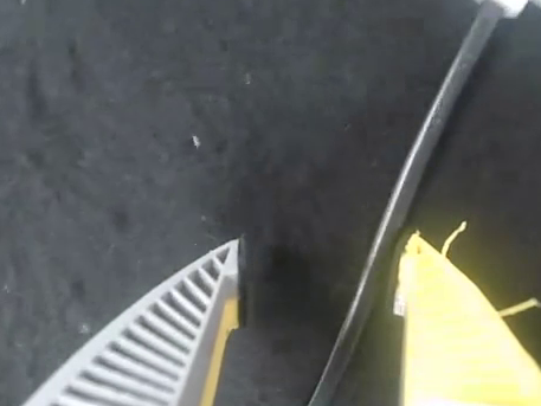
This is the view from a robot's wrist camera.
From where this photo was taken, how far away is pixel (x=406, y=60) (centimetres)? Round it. Maybe 13 centimetres.
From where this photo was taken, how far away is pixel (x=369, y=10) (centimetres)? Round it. Maybe 13 centimetres.
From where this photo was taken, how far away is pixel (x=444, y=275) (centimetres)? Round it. Maybe 10 centimetres.
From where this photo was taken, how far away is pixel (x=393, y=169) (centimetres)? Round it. Maybe 13 centimetres.
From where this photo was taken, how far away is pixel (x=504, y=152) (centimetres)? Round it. Maybe 13 centimetres.
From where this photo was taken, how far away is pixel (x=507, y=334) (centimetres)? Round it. Maybe 9 centimetres.
